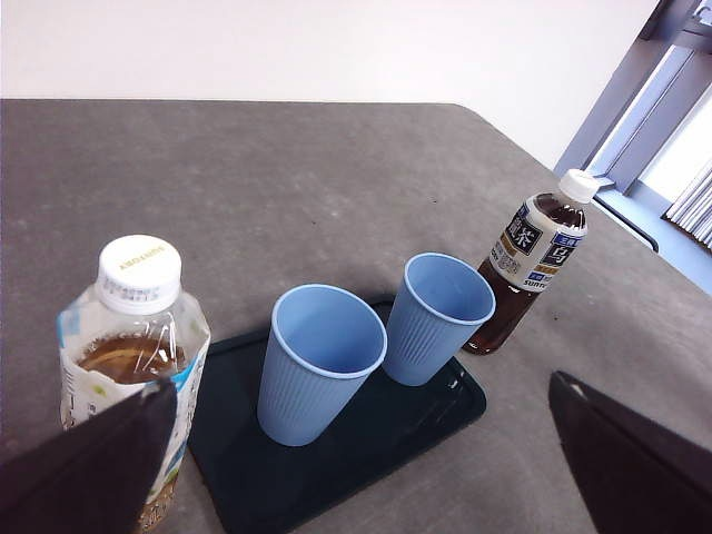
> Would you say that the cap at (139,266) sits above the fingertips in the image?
Yes.
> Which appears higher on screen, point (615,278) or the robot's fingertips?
Point (615,278) is higher in the camera image.
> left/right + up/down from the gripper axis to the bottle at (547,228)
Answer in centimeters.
The in-plane displacement from the gripper axis to the bottle at (547,228) amounts to 15.6 cm right and 5.0 cm down.
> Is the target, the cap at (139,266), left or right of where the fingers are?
From what I can see, left.
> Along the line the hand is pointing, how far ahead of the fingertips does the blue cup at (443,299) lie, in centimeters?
Around 33.0 cm forward.
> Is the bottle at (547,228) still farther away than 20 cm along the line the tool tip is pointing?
Yes.
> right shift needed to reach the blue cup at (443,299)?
Yes.
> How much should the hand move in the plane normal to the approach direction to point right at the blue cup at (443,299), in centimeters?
Move the gripper 7.3 cm right and 12.4 cm down.
